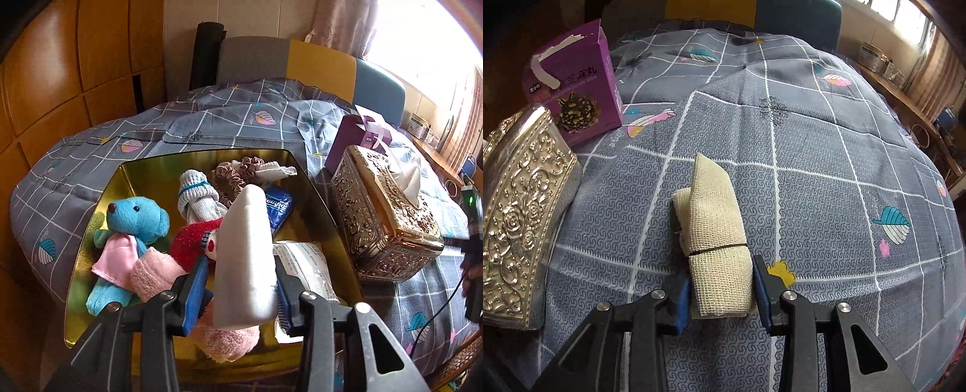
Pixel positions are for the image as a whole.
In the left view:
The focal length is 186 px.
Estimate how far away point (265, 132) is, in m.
0.444
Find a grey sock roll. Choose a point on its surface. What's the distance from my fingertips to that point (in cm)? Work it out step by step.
Where the fingertips would meet: pixel (237, 259), depth ≈ 13.1 cm
Grey sock roll: pixel (196, 196), depth ≈ 21.9 cm
Forward = object depth − fingertip depth = 21.9 − 13.1 = 8.8 cm
Right of the fingertips ≈ -4.9 cm
Down from the fingertips ≈ -5.2 cm
Straight-line distance = √(forward² + right² + down²) = √(8.8² + (-4.9)² + (-5.2)²) = 11.3 cm
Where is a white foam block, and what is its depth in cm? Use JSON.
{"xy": [244, 256], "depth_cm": 9.9}
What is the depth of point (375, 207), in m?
0.149
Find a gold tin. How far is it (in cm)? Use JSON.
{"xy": [121, 187], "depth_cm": 25.8}
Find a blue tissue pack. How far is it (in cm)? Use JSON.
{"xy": [279, 208], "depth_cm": 22.5}
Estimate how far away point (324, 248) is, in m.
0.201
